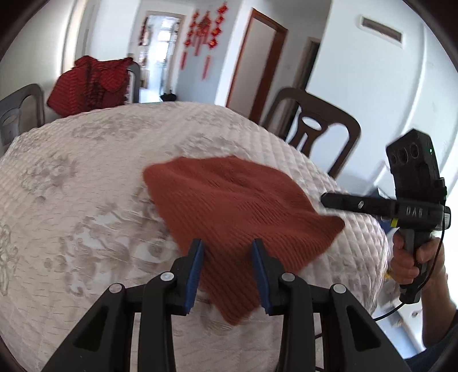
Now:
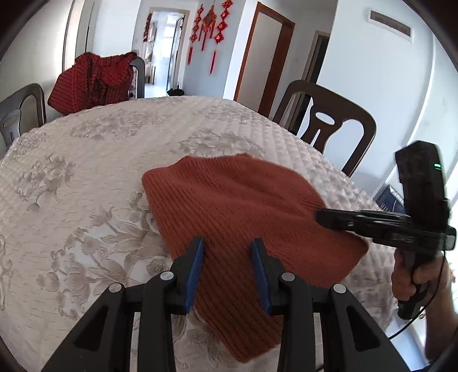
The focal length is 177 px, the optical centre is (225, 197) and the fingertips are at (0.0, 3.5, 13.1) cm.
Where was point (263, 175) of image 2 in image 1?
[250, 175]
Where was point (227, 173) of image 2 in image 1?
[219, 173]
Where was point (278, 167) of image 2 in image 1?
[264, 168]
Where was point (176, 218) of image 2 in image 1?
[175, 208]
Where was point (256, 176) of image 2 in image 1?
[244, 175]
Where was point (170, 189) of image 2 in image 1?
[169, 185]
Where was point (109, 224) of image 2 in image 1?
[114, 213]
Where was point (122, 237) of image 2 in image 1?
[126, 223]
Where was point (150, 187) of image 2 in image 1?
[151, 182]
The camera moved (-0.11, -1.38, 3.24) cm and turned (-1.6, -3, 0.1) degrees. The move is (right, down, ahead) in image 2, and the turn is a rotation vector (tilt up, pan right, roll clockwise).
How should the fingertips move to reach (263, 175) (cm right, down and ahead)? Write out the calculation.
Same point in image 1: (250, 175)
Lens distortion: small
With the camera's turn undone = (250, 175) rotated by (1.6, 3, -0.1) degrees = (260, 170)
Disparity in y = 170 − 175 = -5 px, too small to triangulate
Depth by eye ≈ 20.1 cm
Right of the camera = (x − centre x) × depth / focal length = (263 − 225) × 20.1 / 177 = 4.3 cm
Down from the camera = (y − centre y) × depth / focal length = (175 − 197) × 20.1 / 177 = -2.5 cm
From the fingertips = (right, down, depth) − fingertips = (4.3, -2.5, 20.1) − (0.0, 3.5, 13.1) = (4.3, -6.0, 7.0) cm
Between the fingers? no
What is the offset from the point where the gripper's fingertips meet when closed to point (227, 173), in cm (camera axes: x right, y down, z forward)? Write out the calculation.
Same point in image 1: (219, 173)
Lens distortion: small
With the camera's turn undone = (219, 173) rotated by (1.6, 3, -0.1) degrees = (228, 168)
Disparity in y = 168 − 173 = -5 px, too small to triangulate
Depth by eye ≈ 19.8 cm
Right of the camera = (x − centre x) × depth / focal length = (227 − 225) × 19.8 / 177 = 0.2 cm
Down from the camera = (y − centre y) × depth / focal length = (173 − 197) × 19.8 / 177 = -2.7 cm
From the fingertips = (right, down, depth) − fingertips = (0.2, -2.7, 19.8) − (0.0, 3.5, 13.1) = (0.2, -6.2, 6.7) cm
Between the fingers? no
